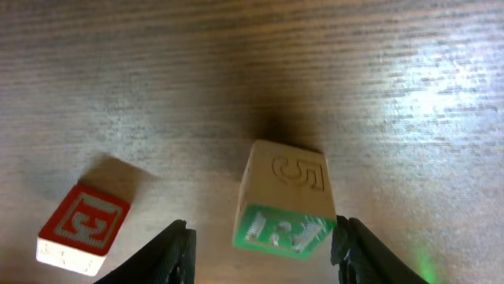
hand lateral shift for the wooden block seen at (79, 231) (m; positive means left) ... 0.080
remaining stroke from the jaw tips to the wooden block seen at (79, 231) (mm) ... 18
